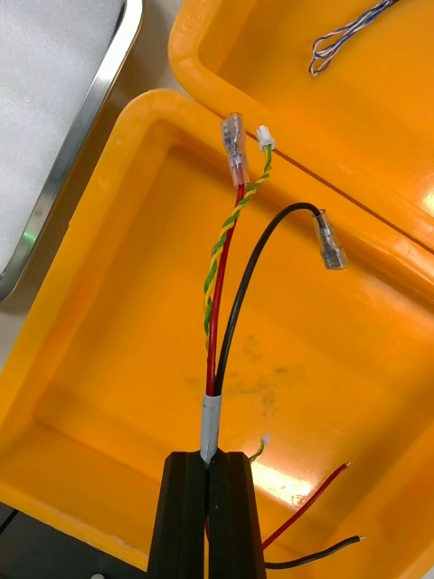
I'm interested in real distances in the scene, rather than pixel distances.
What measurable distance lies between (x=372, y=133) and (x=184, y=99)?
0.457 ft

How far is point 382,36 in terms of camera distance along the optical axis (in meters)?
0.23

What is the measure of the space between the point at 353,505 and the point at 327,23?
39.1 centimetres

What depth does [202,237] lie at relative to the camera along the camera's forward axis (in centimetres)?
26.9

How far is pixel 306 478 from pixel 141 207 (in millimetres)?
278

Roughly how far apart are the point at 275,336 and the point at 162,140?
168 millimetres

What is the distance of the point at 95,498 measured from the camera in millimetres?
286

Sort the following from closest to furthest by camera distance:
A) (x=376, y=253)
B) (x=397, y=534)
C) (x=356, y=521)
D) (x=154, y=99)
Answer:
(x=154, y=99) < (x=376, y=253) < (x=397, y=534) < (x=356, y=521)

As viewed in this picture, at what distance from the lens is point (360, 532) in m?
0.32

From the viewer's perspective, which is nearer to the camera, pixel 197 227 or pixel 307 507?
pixel 197 227

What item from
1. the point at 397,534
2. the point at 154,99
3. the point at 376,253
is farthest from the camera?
the point at 397,534

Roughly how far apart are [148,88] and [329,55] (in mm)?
123

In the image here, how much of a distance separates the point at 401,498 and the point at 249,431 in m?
0.14

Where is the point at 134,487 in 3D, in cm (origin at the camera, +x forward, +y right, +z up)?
(31.4, -6.7, -17.6)

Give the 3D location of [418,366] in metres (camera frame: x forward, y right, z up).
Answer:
(0.290, 0.171, -0.064)

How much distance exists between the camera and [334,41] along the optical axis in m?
0.23

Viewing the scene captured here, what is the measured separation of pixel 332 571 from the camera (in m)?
0.32

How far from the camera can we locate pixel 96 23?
22.9 cm

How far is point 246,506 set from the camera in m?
0.09

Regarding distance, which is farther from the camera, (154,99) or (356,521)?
(356,521)

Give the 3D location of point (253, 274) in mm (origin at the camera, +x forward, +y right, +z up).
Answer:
(275, 34, 11)

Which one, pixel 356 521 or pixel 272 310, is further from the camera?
pixel 356 521

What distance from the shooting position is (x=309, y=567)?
1.106ft
